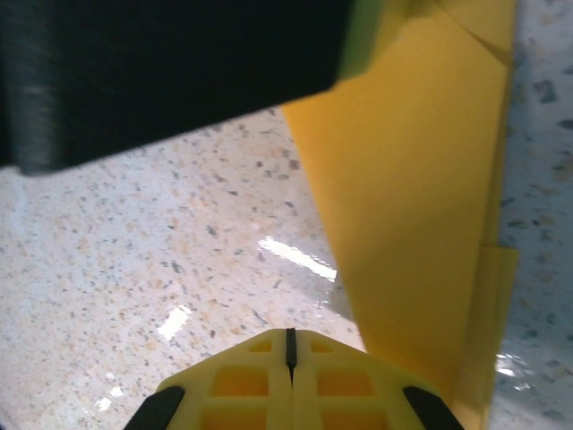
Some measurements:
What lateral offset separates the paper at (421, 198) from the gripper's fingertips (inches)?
right 1.2
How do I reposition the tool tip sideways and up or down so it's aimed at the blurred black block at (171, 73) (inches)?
left 0.5; up 2.8
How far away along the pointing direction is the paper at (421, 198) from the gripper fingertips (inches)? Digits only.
0.4
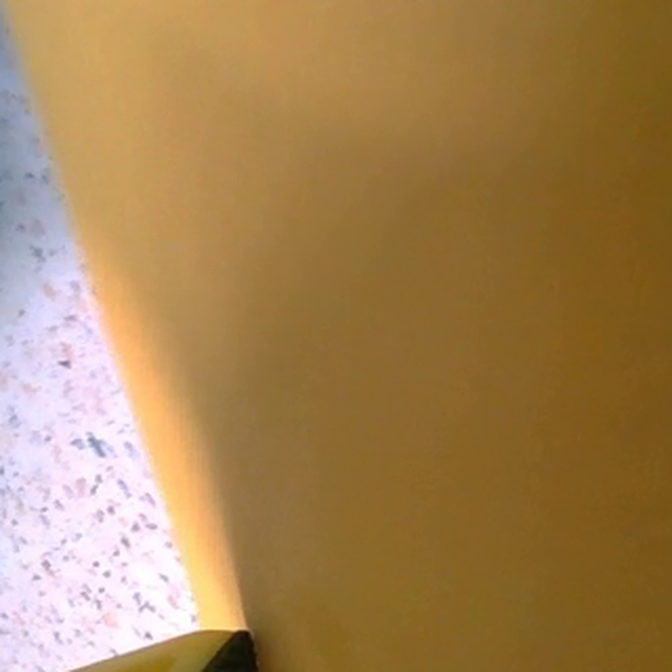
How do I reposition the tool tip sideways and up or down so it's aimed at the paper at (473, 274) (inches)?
right 0.0; up 1.8
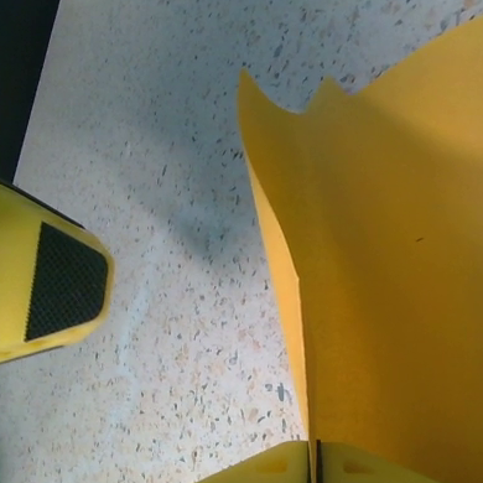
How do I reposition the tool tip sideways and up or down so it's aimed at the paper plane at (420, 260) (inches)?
right 0.9; up 1.2
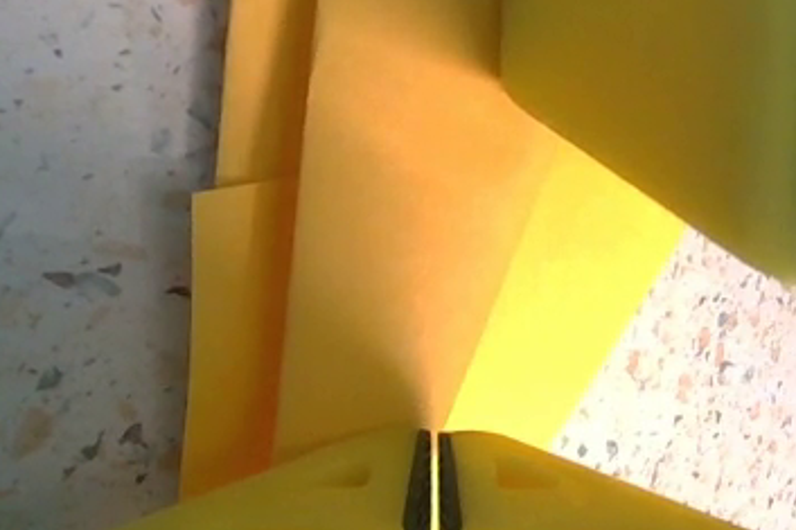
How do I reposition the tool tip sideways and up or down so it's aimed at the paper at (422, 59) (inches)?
left 0.1; up 1.5
